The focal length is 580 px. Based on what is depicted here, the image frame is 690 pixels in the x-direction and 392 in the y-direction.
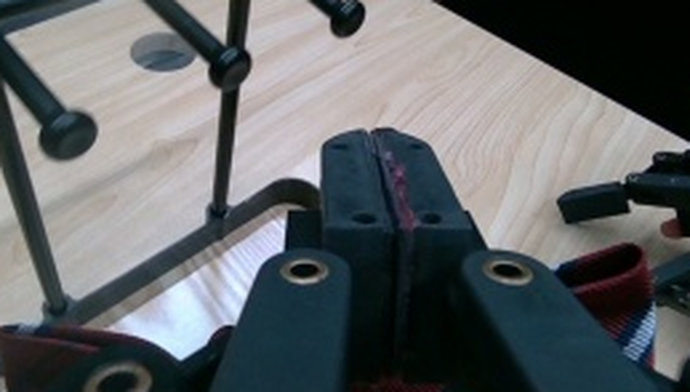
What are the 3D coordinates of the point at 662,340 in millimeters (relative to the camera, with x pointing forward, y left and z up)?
(346, -180, -81)

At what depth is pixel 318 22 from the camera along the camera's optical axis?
49.0 cm

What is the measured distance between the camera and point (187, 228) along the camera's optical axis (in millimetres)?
332

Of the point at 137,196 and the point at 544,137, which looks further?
the point at 544,137

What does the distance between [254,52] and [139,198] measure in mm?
166

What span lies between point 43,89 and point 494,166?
340 mm

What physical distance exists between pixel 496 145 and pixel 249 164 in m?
0.184

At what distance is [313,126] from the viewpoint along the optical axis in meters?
0.406

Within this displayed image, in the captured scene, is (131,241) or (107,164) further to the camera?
(107,164)

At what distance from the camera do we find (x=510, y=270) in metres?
0.077

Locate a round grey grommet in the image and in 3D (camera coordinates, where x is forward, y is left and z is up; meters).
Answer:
(161,52), at (0.428, 0.141, 0.110)

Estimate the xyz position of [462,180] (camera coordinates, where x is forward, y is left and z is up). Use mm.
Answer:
(400, -79, 12)

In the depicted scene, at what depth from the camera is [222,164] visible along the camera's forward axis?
275 mm

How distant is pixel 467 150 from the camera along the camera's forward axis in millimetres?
421

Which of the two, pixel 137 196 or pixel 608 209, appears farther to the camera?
pixel 608 209

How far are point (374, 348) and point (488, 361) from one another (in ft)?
0.079

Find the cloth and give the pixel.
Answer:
[603,273]

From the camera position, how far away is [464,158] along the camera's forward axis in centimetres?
41.5

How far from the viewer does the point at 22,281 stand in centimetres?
29.2
